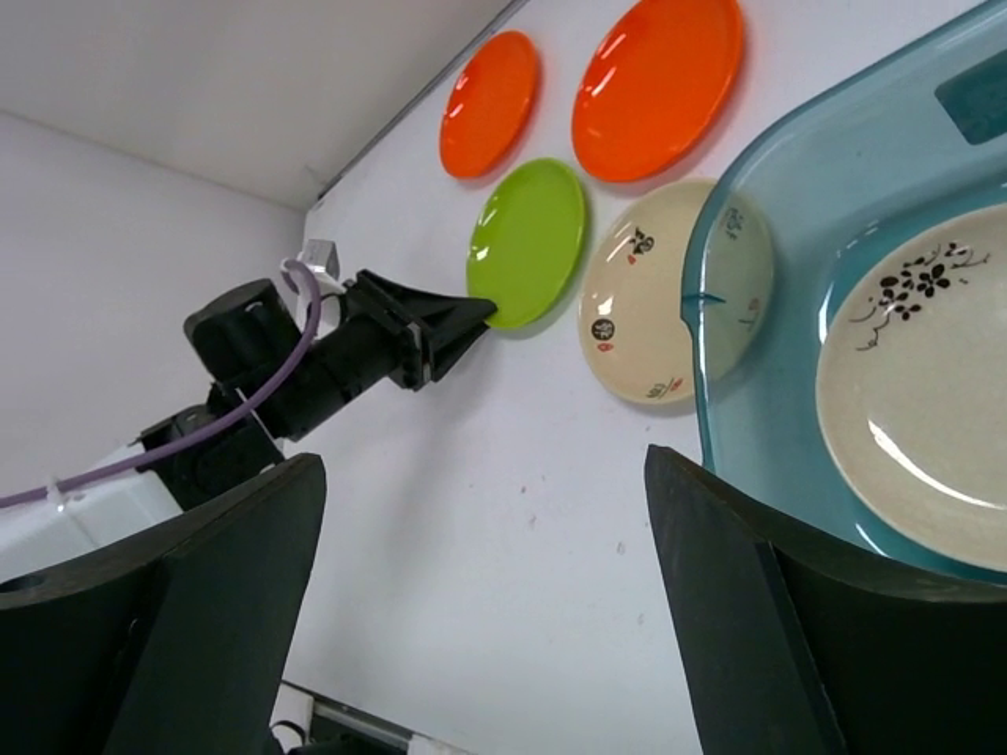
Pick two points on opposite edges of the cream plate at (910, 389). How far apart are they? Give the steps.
Actual size ≈ 13.1 cm
Edge pixels: (911, 239), (911, 537)
Apparent size = 537 - 239 = 298 px
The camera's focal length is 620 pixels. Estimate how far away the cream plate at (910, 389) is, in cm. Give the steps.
Distance = focal length · actual size / apparent size = 620 · 13.1 / 298 = 27.3 cm
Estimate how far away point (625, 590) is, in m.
0.409
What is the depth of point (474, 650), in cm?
51.3
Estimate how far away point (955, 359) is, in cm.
26.1
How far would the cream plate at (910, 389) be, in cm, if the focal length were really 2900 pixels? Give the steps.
Distance = focal length · actual size / apparent size = 2900 · 13.1 / 298 = 127.5 cm
